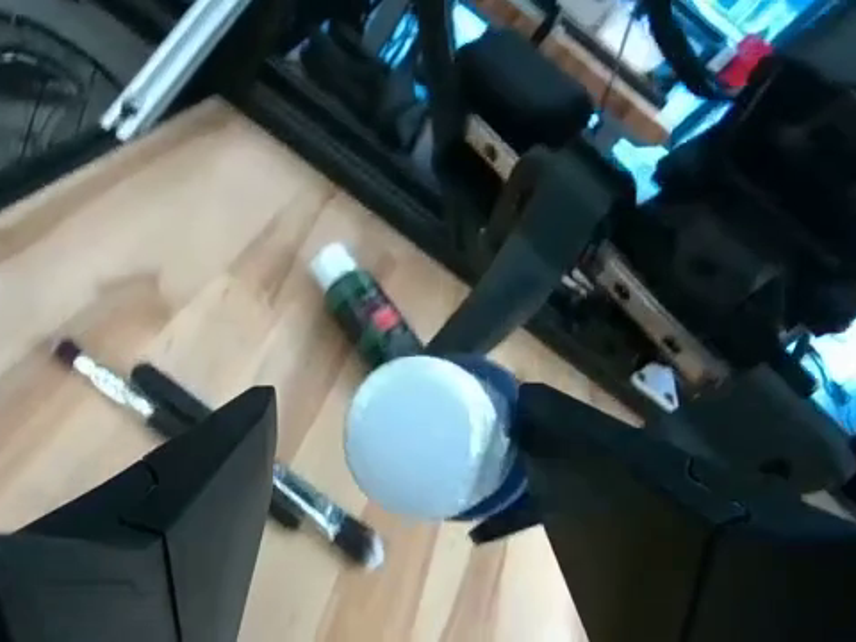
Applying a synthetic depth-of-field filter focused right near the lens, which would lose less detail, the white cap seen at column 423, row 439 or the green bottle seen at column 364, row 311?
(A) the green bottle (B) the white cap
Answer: B
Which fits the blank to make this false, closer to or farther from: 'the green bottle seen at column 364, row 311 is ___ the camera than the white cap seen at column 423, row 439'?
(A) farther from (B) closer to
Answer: B
